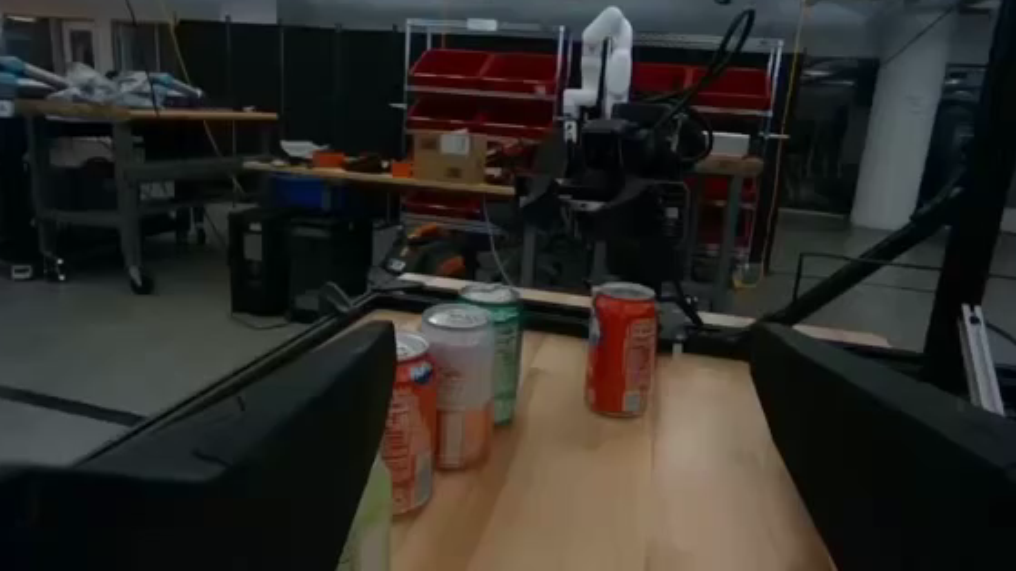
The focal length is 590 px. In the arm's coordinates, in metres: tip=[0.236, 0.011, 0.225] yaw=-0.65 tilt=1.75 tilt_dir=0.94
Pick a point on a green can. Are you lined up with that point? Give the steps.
Green can: pixel (493, 297)
Spot straight below the gripper: below the image
Offset right in the image ≈ -0.035 m
Offset up in the image ≈ 0.405 m
Image right, in the arm's axes = (cos(yaw), sin(yaw)) = (cos(-0.65), sin(-0.65)) = (0.796, -0.605)
Image up, in the arm's axes = (-sin(yaw), cos(yaw)) = (0.605, 0.796)
Move = offset right * image right + offset up * image up = -0.035 * (0.796, -0.605) + 0.405 * (0.605, 0.796) = (0.217, 0.344) m
Target = tip + move = (0.236, 0.011) + (0.217, 0.344) = (0.453, 0.355) m
Length of the move = sqrt(0.217^2 + 0.344^2) = 0.407 m
Lined up (within 0.02 m)? 0.407 >= 0.02, so no
